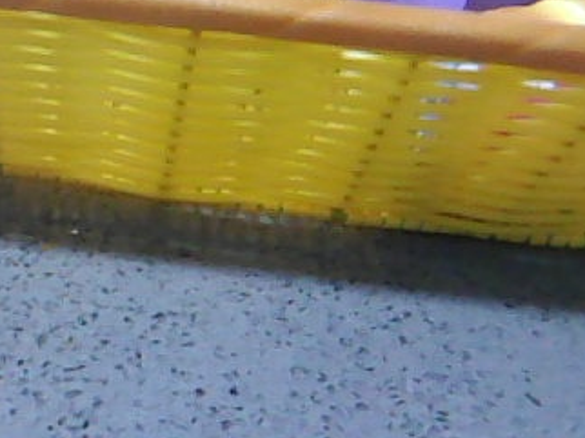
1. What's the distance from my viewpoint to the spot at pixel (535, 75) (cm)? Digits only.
18.7
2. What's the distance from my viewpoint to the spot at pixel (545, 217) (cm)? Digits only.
23.8
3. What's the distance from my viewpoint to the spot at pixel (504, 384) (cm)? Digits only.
21.3
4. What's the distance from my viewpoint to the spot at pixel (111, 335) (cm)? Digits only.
19.9
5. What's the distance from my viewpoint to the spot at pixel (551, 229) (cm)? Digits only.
24.4
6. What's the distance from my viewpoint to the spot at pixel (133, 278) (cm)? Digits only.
21.6
